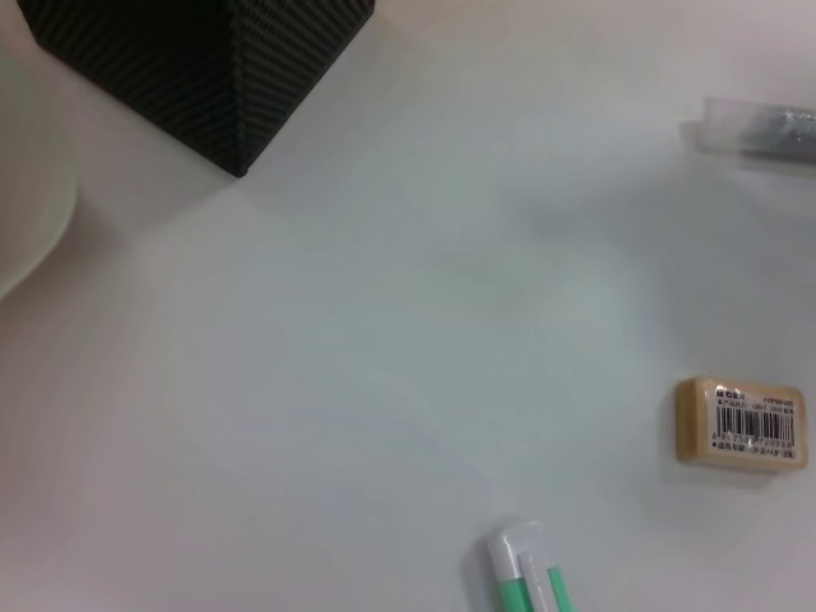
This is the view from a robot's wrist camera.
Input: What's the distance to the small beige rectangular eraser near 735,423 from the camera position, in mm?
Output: 207 millimetres
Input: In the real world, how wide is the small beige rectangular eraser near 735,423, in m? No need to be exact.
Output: 0.02 metres
